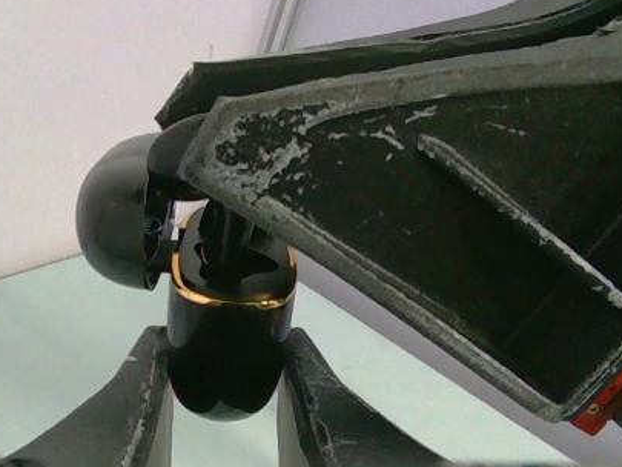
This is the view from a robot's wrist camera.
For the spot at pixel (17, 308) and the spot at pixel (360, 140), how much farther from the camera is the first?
I'd say 56.4 cm.

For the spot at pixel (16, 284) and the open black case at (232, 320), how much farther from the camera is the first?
I'd say 57.8 cm.

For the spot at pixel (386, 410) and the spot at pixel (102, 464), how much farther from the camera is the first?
I'd say 66.2 cm.

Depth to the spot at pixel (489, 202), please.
11.1 cm.

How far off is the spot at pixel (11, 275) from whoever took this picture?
Looks like 71.0 cm.

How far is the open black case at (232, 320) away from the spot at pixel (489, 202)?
Around 4.9 cm, point to point.

